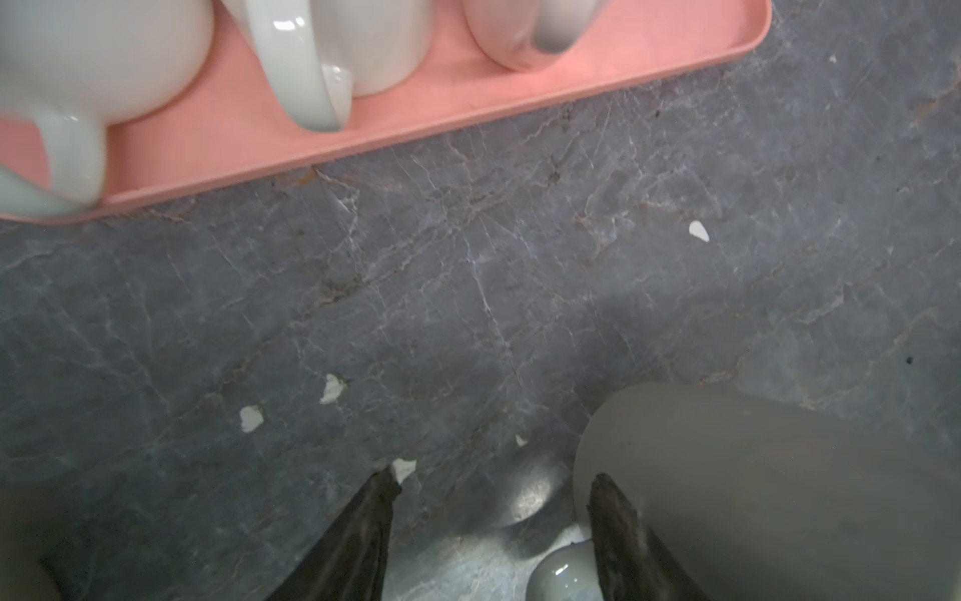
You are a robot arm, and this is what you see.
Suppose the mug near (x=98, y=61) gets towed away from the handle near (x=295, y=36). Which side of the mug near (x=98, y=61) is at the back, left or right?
Right.
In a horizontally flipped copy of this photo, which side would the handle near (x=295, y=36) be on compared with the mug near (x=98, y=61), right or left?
Left.
